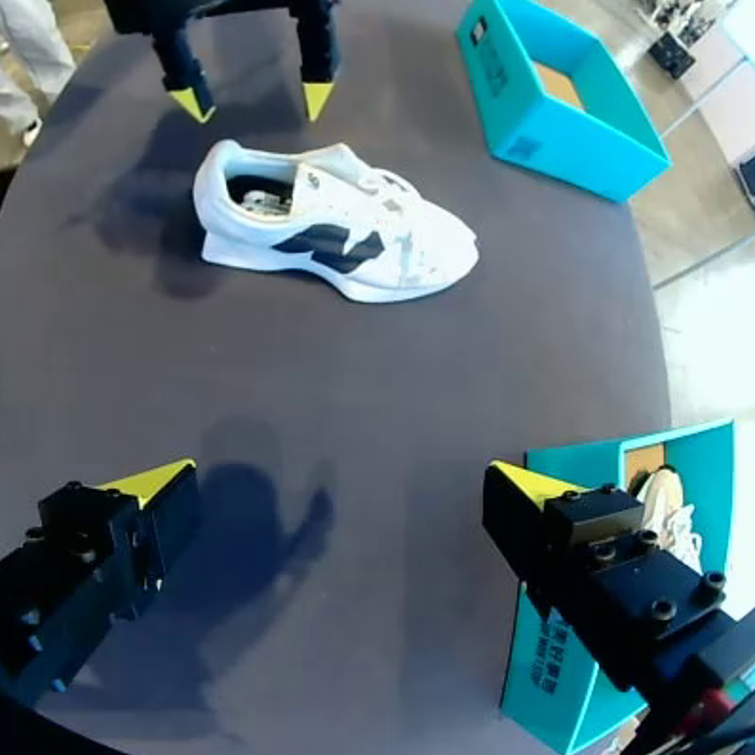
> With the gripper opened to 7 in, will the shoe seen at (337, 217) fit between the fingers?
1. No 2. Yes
2.
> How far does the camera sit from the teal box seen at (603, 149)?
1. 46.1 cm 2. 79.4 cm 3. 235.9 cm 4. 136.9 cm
1.
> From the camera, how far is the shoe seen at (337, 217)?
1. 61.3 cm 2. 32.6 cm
2.
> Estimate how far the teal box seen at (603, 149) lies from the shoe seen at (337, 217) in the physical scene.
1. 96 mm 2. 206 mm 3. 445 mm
3.
